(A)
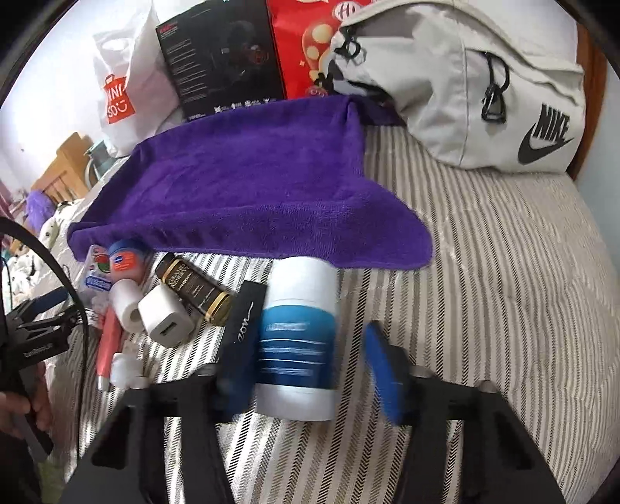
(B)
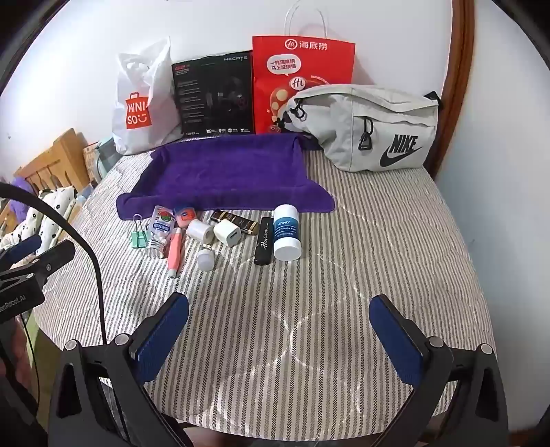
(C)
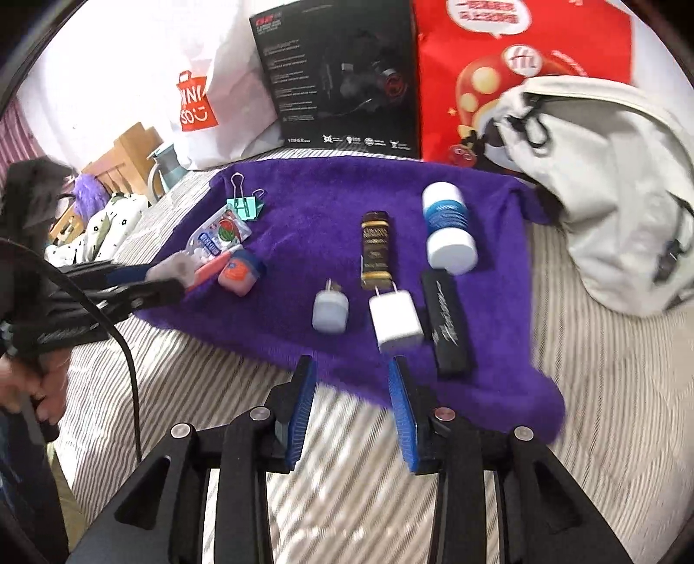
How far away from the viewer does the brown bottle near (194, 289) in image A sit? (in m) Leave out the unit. 0.143
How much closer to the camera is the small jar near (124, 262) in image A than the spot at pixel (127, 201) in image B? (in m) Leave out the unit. 0.159
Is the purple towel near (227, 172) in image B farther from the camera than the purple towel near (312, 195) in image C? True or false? true
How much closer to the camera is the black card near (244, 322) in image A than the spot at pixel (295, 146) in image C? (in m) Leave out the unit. 0.252
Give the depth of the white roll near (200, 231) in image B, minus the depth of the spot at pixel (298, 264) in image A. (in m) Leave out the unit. 0.171
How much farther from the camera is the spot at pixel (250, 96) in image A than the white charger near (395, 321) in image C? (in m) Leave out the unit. 0.155
